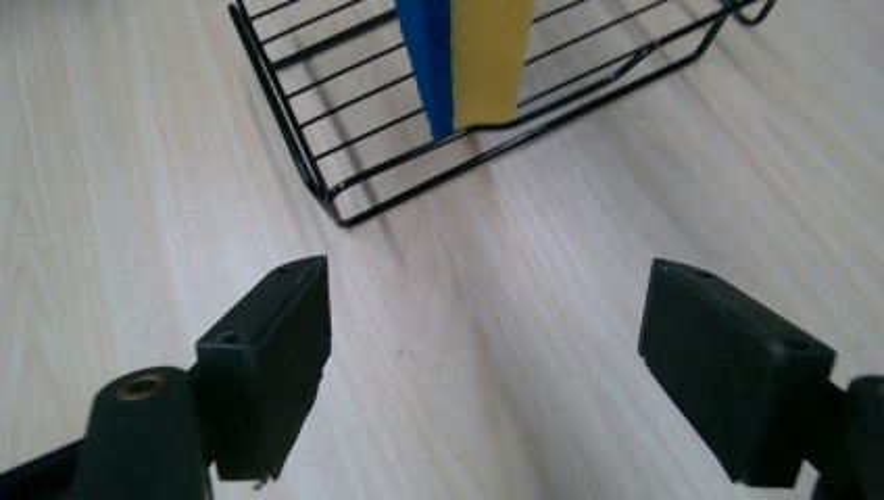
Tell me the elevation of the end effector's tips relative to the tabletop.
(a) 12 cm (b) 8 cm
(b) 8 cm
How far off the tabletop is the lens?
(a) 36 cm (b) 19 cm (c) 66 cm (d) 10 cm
(b) 19 cm
